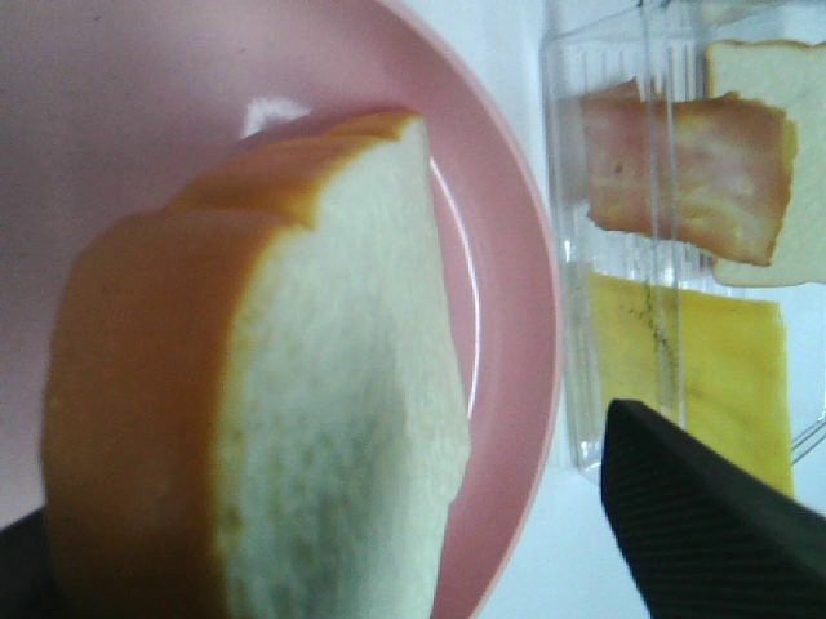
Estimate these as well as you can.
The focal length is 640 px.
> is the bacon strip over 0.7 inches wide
Yep.
